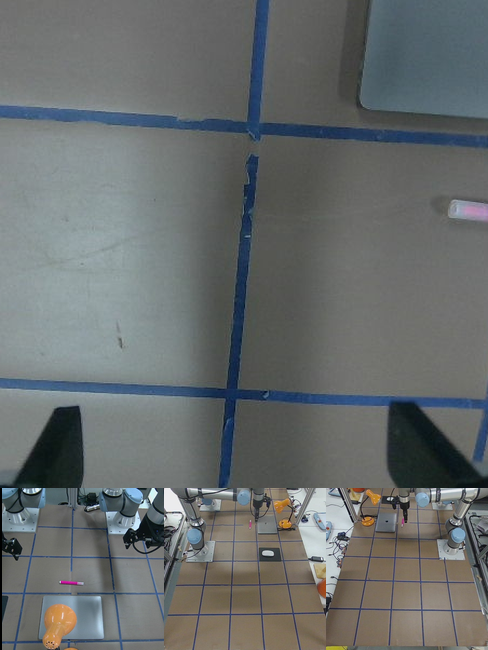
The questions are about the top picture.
Which way should I jog the tool to line it up with the notebook near <449, 39>, left or right?
Right.
How much farther forward along the gripper's axis is the notebook near <449, 39> than the fingertips? [inches]
10.1 inches.
How much do I need to move up or down, in my own frame, to center the gripper on the notebook near <449, 39>? [inches]
Up: 7.2 inches.
